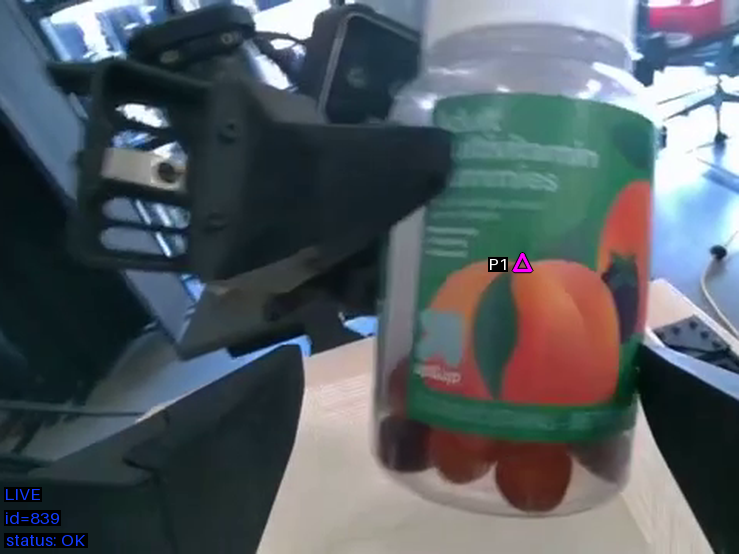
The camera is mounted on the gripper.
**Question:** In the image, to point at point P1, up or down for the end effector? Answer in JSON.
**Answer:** {"value": "up"}

